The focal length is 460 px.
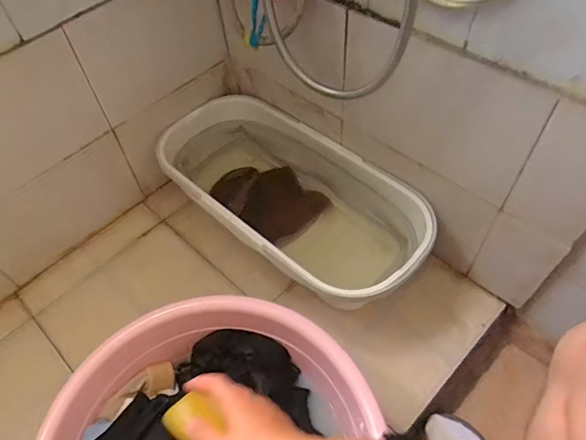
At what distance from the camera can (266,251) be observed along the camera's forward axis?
716mm

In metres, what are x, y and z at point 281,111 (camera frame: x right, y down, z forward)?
(-0.023, -0.209, 0.885)

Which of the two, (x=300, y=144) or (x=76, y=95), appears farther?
(x=300, y=144)

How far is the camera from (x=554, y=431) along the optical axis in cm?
43.6

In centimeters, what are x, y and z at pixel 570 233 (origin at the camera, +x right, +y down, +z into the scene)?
(36.4, 1.9, 61.3)

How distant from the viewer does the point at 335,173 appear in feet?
2.867

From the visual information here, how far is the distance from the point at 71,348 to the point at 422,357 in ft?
1.932

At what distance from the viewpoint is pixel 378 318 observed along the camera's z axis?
796mm

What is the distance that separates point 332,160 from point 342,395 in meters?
0.436

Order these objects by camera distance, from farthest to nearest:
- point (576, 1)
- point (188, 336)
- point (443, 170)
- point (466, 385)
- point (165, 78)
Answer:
point (165, 78)
point (466, 385)
point (443, 170)
point (188, 336)
point (576, 1)

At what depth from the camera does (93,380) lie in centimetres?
57.0

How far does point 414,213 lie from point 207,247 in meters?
0.405

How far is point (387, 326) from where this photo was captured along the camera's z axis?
2.562 ft

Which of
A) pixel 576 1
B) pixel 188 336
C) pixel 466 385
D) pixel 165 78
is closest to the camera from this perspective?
pixel 576 1

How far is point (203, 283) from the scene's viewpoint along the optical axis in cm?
84.2

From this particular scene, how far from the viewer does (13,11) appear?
610 mm

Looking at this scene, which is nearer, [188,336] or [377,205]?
[188,336]

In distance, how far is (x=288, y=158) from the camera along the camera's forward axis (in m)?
0.932

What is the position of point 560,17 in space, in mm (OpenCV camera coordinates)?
(274, -207, 484)

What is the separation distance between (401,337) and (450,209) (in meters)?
0.224

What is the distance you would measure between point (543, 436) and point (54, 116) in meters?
0.804

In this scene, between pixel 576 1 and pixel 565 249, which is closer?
pixel 576 1

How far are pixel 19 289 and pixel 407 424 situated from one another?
729 millimetres
